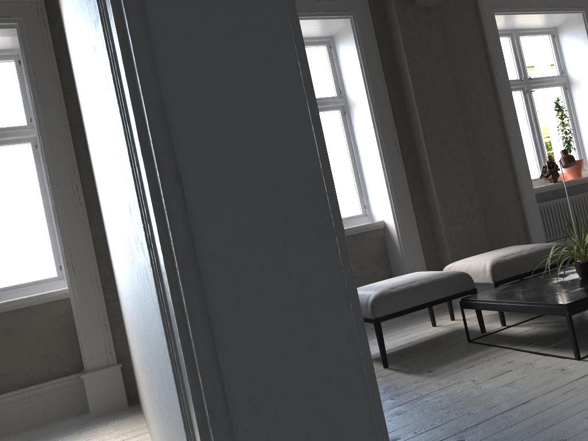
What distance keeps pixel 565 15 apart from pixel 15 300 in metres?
6.17

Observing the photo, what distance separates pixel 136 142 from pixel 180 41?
0.15 metres

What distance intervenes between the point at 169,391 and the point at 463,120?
4.47 meters

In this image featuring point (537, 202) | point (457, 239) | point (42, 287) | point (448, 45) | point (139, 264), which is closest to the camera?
point (139, 264)

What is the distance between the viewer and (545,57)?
1121cm

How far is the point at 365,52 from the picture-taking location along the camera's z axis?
463cm

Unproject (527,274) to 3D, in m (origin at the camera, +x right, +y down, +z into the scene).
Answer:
(1.54, 0.39, 3.70)

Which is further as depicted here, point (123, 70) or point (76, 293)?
point (76, 293)

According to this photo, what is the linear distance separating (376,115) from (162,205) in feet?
13.8

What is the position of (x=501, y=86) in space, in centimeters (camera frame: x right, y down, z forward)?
(190, -137, 523)

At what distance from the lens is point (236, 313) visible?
565 millimetres

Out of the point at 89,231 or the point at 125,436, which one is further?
the point at 89,231

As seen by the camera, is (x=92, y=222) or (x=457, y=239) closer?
(x=92, y=222)

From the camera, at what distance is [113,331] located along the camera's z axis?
11.8 feet

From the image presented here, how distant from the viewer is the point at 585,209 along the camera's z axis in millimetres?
5720

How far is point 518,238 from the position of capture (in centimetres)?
514

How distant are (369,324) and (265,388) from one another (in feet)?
13.5

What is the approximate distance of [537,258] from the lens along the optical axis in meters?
3.75

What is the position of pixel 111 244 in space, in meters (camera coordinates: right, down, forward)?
(-1.17, 0.14, 2.90)

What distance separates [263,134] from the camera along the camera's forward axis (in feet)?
1.97

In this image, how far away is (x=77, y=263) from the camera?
11.6 feet

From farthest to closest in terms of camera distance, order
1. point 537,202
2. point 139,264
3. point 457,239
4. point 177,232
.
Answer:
point 537,202 > point 457,239 > point 139,264 > point 177,232

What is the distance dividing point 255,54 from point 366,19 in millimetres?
4421
